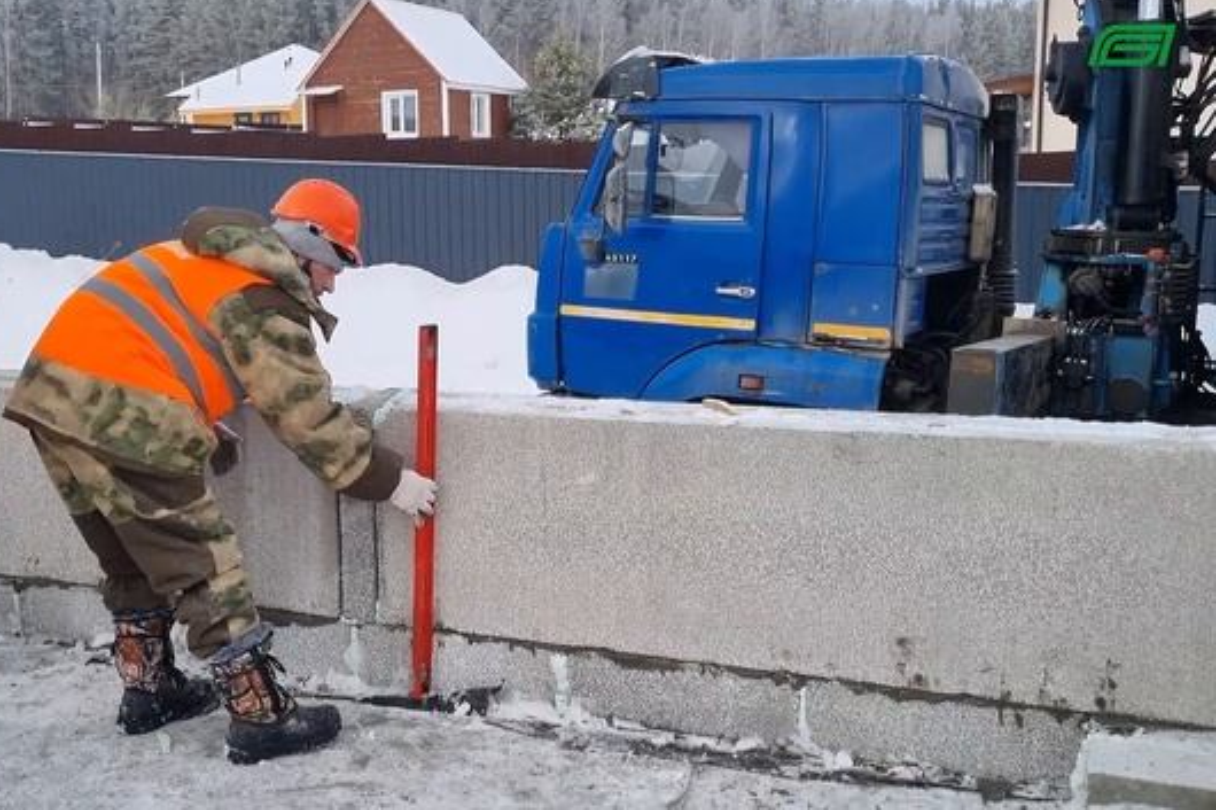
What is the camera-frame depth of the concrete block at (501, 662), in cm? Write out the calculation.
Edge pixels: (435, 661), (554, 672)
Physical size parallel to the image plane ≈ 36.8 cm
Size in the image = √((554 - 435)² + (672 - 661)²) = 120 px
Focal length ≈ 1350 px
Distance = focal length · physical size / size in the image = 1350 · 36.8 / 120 = 414.0 cm
